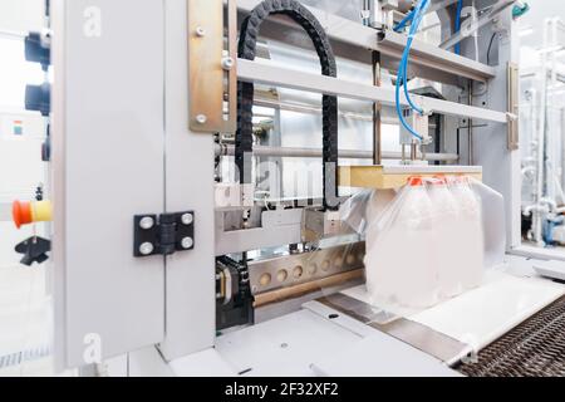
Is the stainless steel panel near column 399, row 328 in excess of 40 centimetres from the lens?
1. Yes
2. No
1
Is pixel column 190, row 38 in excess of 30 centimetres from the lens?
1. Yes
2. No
1
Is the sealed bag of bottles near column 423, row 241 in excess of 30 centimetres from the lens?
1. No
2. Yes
2
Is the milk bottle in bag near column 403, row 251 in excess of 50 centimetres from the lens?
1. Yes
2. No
1
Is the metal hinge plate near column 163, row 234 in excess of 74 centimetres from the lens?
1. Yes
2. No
2
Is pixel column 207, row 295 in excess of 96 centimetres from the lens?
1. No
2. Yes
1
